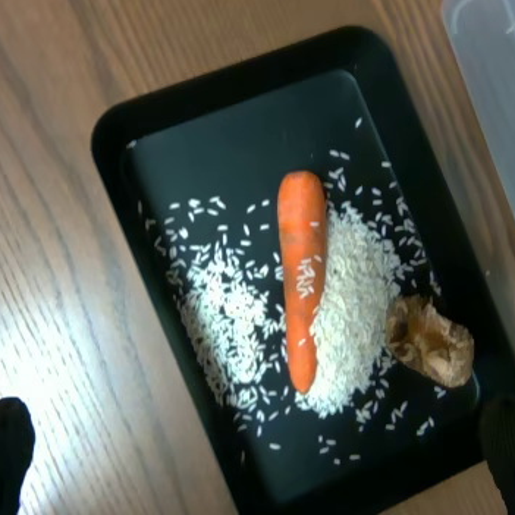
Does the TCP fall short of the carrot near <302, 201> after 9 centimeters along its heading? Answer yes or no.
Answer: Yes.
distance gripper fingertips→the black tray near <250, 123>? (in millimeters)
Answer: Around 244 millimeters to the black tray near <250, 123>.
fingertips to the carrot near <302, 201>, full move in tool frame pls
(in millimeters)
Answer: It's 27 millimeters to the right, 27 millimeters down and 200 millimeters forward.
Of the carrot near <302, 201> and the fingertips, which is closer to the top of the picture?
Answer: The carrot near <302, 201> is closer to the top edge than the fingertips.
